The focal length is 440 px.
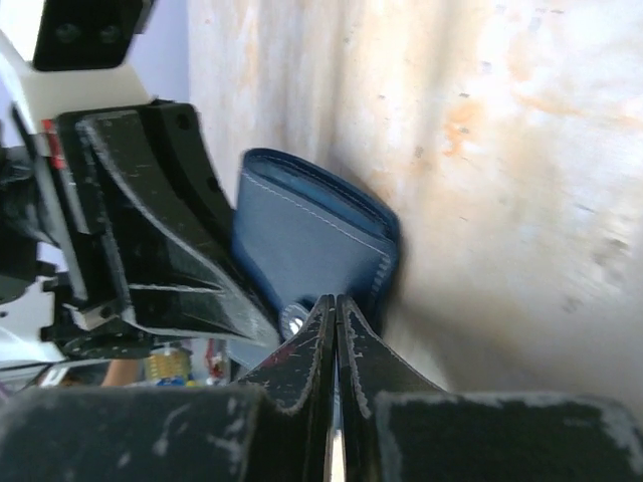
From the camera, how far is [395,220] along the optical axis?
0.451 ft

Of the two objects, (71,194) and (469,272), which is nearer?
(469,272)

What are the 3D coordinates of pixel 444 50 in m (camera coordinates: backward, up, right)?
(-0.109, 0.049, 0.032)

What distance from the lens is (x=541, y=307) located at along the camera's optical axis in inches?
3.43

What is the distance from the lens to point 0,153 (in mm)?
227

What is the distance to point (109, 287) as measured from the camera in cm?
21.2

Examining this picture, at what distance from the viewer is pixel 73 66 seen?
193 mm

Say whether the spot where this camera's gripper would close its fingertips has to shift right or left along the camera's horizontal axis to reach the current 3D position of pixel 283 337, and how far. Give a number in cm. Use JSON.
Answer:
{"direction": "left", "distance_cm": 2.2}

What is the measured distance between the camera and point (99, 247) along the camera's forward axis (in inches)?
8.12

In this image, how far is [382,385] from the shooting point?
0.07 metres

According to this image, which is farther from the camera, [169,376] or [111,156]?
[169,376]

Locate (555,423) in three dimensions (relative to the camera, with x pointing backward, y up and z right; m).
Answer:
(-0.031, -0.014, 0.017)

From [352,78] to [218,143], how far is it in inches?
11.82

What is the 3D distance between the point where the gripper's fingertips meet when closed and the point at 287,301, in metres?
0.03

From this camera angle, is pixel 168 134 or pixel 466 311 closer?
pixel 466 311

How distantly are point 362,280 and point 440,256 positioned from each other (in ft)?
0.11

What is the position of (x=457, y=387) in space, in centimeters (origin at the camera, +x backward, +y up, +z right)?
(-11.5, -4.0, 3.7)

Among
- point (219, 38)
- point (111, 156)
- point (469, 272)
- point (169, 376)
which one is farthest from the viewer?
point (169, 376)

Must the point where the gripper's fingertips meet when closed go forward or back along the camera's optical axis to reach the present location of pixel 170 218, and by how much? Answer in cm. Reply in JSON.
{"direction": "forward", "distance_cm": 3.9}

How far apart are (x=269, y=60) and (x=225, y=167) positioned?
0.17m

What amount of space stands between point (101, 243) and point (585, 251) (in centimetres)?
19.5

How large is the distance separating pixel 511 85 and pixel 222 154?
35.6 centimetres

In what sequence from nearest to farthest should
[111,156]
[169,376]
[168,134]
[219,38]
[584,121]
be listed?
[584,121] < [111,156] < [168,134] < [219,38] < [169,376]

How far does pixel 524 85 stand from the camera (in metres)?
0.09

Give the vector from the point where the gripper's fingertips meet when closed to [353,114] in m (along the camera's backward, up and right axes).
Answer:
(-0.012, 0.068, 0.006)

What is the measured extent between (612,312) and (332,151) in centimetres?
12.8

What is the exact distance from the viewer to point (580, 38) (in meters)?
0.07
